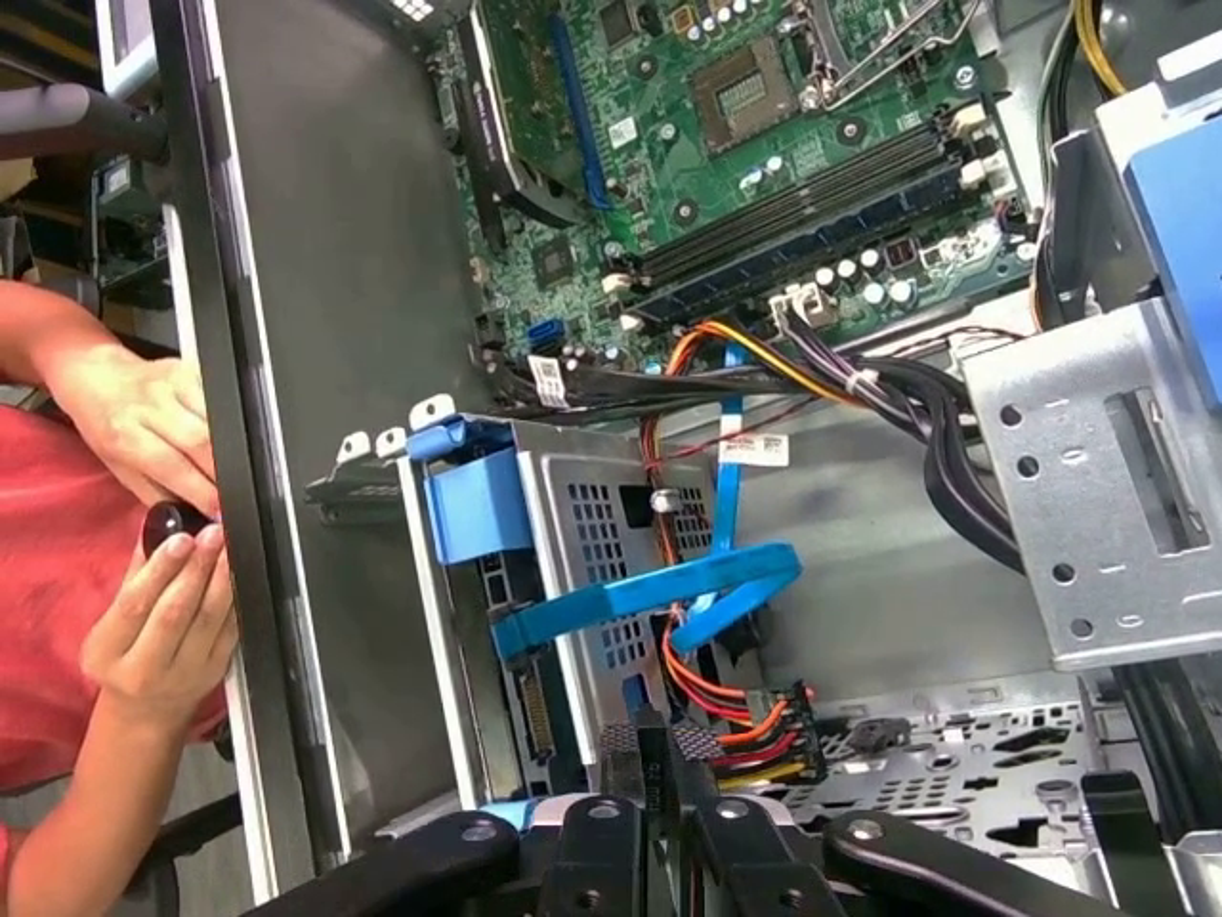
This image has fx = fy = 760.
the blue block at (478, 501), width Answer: The width across the blue block at (478, 501) works out to 0.028 m.
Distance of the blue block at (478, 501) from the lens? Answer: In camera coordinates, the blue block at (478, 501) has a depth of 0.214 m.
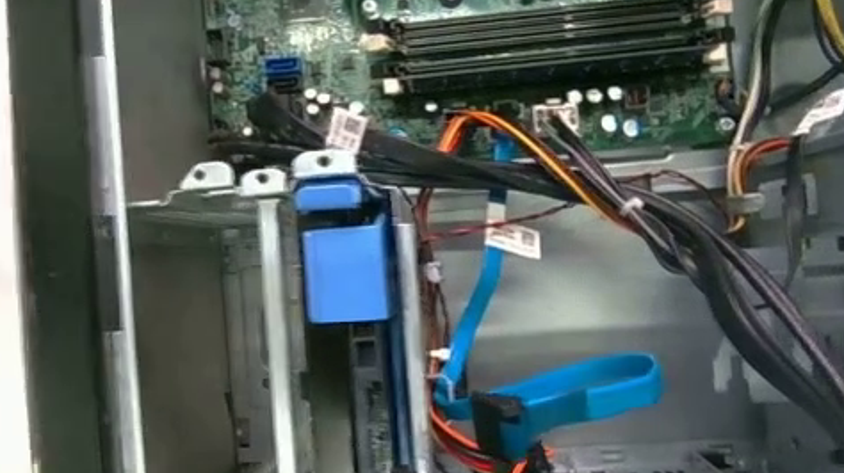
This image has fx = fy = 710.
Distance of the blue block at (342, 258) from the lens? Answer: In camera coordinates, the blue block at (342, 258) has a depth of 0.198 m.
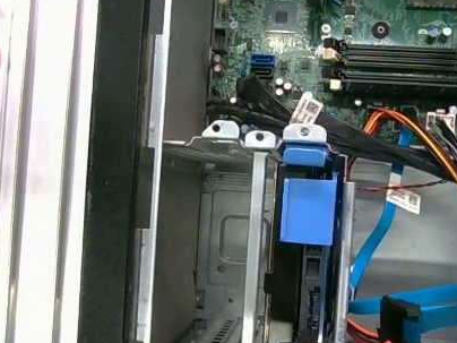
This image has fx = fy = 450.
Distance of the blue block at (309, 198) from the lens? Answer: In camera coordinates, the blue block at (309, 198) has a depth of 0.183 m.
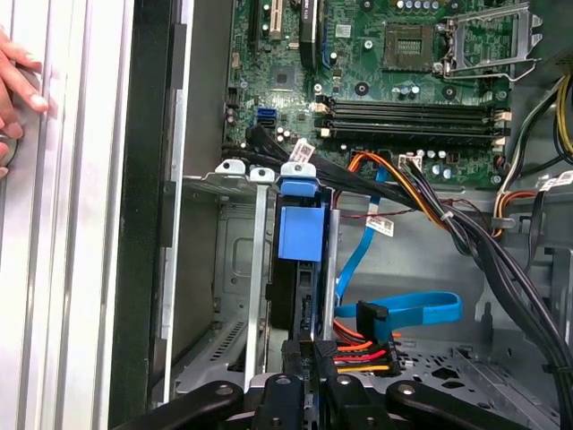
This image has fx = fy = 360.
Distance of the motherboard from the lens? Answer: In camera coordinates, the motherboard has a depth of 0.316 m.
